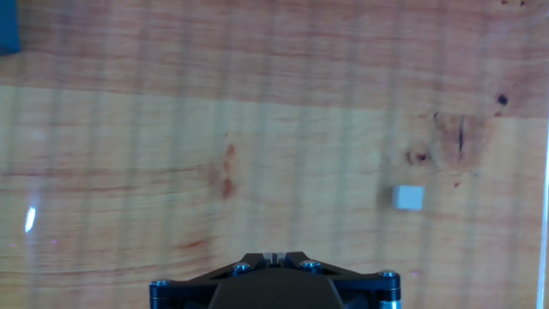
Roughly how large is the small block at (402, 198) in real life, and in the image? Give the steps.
Actual size ≈ 2.5 cm
Edge pixels: (392, 198), (422, 198)
Size in pixels = 422 - 392 = 30 px
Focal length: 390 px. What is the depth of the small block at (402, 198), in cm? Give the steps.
Depth = focal length * actual size / size in pixels = 390 * 2.5 / 30 = 32.5 cm
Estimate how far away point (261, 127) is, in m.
0.370
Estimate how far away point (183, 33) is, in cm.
37.5
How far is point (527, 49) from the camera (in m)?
0.361
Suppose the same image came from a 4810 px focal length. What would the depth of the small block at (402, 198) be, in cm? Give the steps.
Depth = focal length * actual size / size in pixels = 4810 * 2.5 / 30 = 400.8 cm
